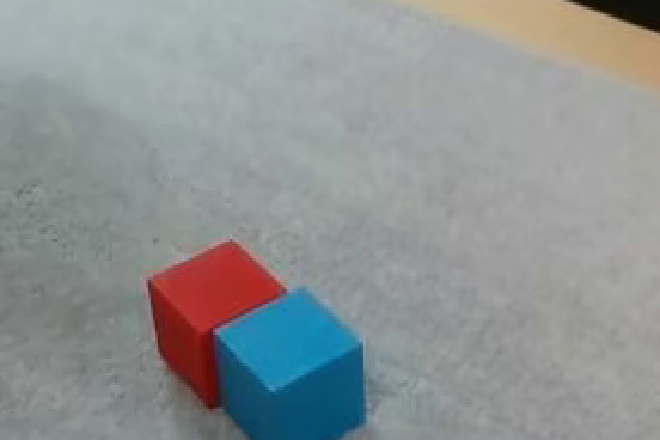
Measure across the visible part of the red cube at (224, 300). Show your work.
True span ≈ 5.4 cm
Edges: (165, 360), (261, 264)
Span in pixels = sqrt((261 - 165)^2 + (360 - 264)^2) = 136 px
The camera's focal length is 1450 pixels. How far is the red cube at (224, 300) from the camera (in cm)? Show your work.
Distance from the camera = focal length * true span / span in pixels = 1450 * 5.4 / 136 = 57.6 cm
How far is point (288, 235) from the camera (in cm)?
61.3
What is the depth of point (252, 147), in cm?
65.8
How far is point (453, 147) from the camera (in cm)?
63.9
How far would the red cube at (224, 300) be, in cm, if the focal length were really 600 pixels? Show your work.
Distance from the camera = focal length * true span / span in pixels = 600 * 5.4 / 136 = 23.8 cm
